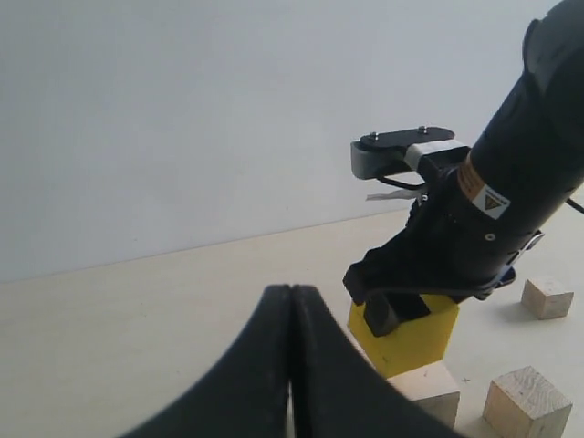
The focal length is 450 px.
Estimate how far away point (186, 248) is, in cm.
75.0
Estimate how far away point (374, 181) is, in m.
0.819
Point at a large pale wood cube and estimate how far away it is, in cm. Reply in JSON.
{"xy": [429, 388], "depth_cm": 39.8}
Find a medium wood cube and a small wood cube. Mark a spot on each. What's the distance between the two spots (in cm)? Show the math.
Medium wood cube: at (528, 401), depth ~ 40.7 cm
Small wood cube: at (547, 297), depth ~ 56.4 cm
Offset in the image plane ~ 12.2 cm
Depth offset = 56.4 - 40.7 = 15.7 cm
Distance = sqrt(offset in the image plane**2 + depth offset**2) = sqrt(12.2**2 + 15.7**2) = 19.9 cm
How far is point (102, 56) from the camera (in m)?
0.598
